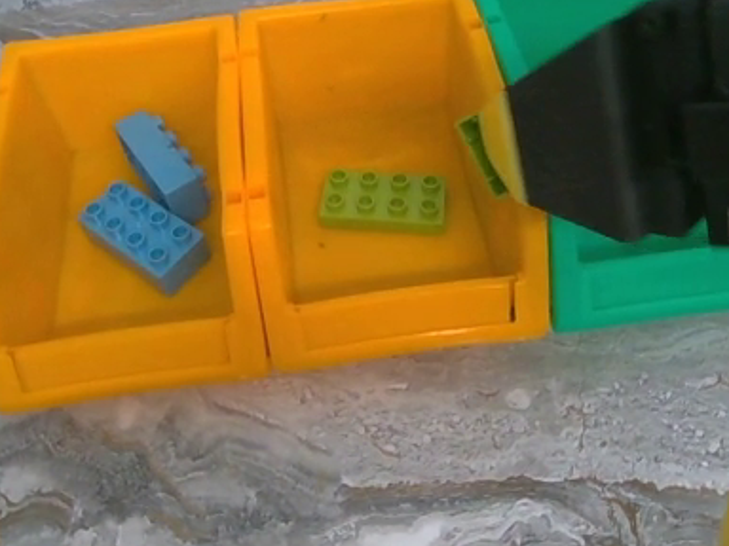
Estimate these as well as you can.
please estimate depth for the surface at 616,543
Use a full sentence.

In camera coordinates, the surface at 616,543 has a depth of 30.3 centimeters.

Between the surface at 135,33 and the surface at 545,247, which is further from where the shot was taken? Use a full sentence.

For the surface at 545,247 versus the surface at 135,33, the deeper object is the surface at 135,33.

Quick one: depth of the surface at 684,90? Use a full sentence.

Looking through the camera, the surface at 684,90 is about 18.7 centimeters away.

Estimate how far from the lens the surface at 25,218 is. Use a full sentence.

In camera coordinates, the surface at 25,218 has a depth of 34.7 centimeters.

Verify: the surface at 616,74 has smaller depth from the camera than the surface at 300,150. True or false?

true

